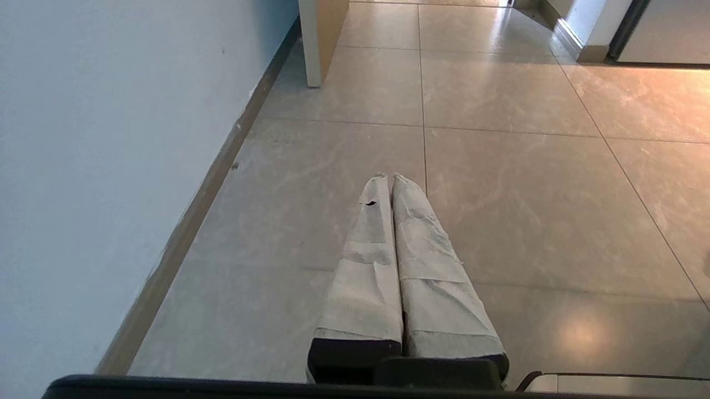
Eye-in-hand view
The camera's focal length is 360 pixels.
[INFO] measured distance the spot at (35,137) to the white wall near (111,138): 6 in
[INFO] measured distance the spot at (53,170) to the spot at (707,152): 68 in
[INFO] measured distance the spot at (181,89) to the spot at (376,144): 24 in
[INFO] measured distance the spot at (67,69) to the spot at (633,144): 60 in
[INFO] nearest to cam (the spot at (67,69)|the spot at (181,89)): the spot at (67,69)
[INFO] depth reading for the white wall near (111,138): 25 in
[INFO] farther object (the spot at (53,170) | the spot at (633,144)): the spot at (633,144)
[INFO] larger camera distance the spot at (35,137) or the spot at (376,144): the spot at (376,144)
